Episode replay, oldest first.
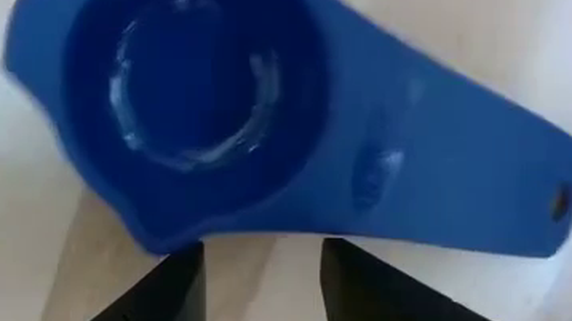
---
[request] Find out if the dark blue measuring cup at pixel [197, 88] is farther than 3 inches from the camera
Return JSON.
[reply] {"result": true}
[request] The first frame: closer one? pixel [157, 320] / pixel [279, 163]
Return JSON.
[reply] {"result": "pixel [157, 320]"}
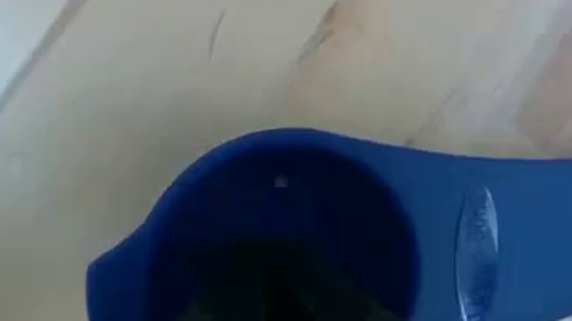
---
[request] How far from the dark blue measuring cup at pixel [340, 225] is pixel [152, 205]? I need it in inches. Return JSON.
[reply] {"result_in": 1.5}
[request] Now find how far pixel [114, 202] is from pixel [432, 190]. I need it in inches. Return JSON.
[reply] {"result_in": 2.5}
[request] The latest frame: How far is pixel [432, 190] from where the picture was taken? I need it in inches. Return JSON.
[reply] {"result_in": 4.1}
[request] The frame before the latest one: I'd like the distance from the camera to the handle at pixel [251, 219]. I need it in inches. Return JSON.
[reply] {"result_in": 3.7}
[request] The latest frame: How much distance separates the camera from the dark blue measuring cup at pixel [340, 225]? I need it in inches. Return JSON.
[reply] {"result_in": 4.1}
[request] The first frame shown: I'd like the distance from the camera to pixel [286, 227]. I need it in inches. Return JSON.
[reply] {"result_in": 3.8}
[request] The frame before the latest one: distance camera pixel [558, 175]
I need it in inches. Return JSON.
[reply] {"result_in": 5.0}
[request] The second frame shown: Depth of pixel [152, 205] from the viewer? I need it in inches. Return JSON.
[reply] {"result_in": 4.0}
